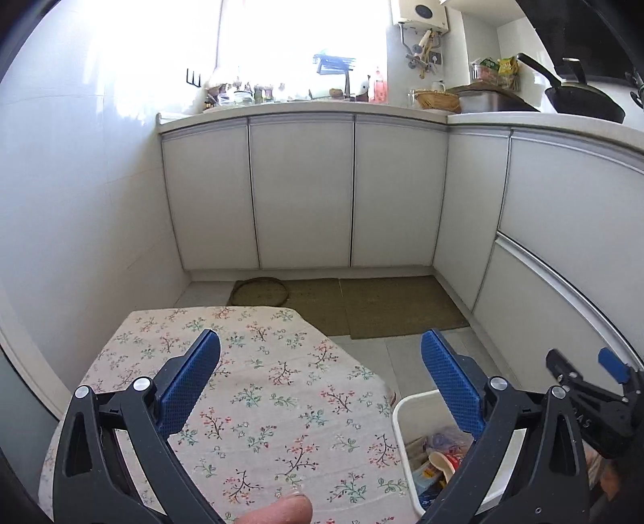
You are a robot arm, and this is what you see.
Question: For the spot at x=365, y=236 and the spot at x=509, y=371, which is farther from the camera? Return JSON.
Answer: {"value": "spot at x=365, y=236"}

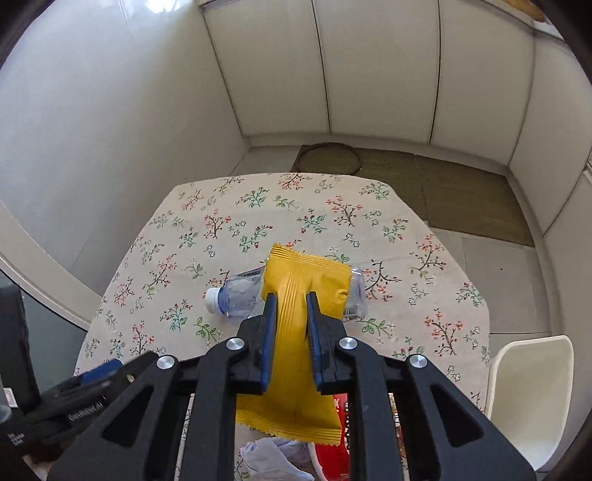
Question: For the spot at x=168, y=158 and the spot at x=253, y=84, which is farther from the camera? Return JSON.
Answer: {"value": "spot at x=253, y=84"}

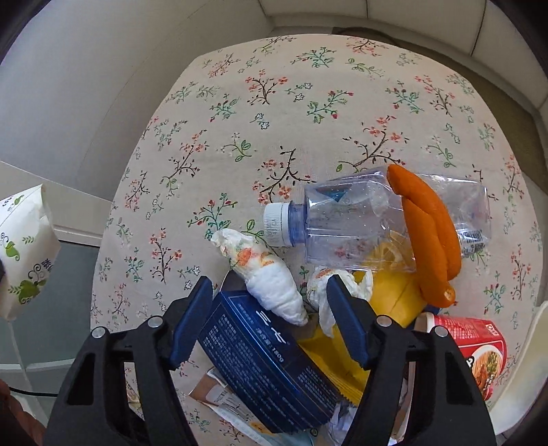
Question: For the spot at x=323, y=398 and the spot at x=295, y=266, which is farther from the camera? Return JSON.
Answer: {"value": "spot at x=295, y=266"}

